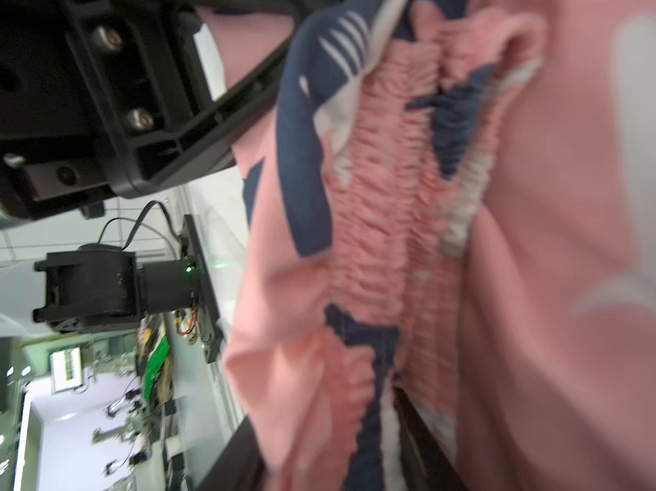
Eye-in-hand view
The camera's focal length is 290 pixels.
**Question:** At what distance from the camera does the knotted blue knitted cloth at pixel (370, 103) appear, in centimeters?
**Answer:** I'd need a view that shows the knotted blue knitted cloth, and this one doesn't.

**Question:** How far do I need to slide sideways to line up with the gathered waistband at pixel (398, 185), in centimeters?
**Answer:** 1.5 cm right to line up with the gathered waistband at pixel (398, 185).

